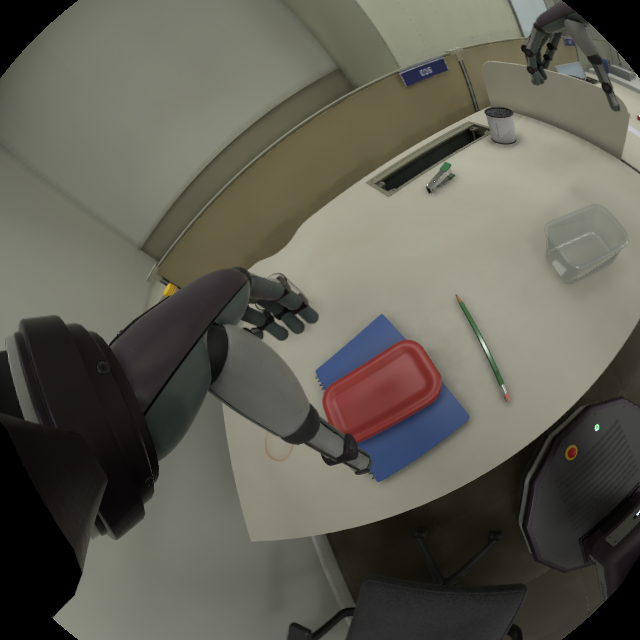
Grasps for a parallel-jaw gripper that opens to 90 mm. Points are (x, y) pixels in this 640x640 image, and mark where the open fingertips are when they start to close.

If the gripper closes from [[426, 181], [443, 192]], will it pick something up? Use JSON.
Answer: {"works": true}

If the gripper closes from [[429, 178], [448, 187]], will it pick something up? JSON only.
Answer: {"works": true}

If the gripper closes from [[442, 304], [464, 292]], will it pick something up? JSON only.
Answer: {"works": false, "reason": "slips"}

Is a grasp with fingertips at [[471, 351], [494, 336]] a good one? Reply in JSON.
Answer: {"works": true}

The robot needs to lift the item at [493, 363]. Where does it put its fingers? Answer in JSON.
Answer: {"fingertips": [[472, 351], [494, 339]]}

